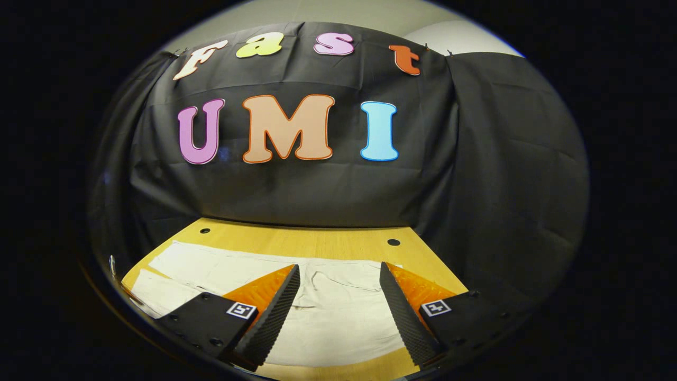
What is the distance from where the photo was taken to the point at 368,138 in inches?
24.27

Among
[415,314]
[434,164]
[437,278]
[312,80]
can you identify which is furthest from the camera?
[434,164]

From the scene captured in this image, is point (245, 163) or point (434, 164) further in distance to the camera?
point (434, 164)

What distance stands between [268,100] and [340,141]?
335 millimetres

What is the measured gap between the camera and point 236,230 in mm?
585

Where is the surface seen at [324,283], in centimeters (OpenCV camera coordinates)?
(-3.8, 25.9, 38.1)

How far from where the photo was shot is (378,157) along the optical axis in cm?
64.1

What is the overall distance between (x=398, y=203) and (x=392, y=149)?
264mm

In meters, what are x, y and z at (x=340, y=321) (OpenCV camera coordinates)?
(0.004, 0.302, 0.259)

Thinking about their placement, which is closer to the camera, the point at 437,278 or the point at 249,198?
the point at 437,278

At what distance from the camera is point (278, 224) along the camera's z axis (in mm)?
671

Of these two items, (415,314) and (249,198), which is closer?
(415,314)

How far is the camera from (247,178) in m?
0.575

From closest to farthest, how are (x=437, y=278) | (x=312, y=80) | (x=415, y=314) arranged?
(x=415, y=314)
(x=437, y=278)
(x=312, y=80)

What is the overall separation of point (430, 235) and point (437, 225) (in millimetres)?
73

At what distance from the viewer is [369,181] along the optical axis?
2.159 feet

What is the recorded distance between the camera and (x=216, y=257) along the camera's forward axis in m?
0.397

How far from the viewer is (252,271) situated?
1.263ft

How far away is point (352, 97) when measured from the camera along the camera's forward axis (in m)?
0.565

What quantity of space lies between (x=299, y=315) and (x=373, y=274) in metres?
0.238

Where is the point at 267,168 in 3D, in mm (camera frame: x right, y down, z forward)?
(-265, -110, 578)

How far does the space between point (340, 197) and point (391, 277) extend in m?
0.542

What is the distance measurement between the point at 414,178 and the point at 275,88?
71.5 centimetres
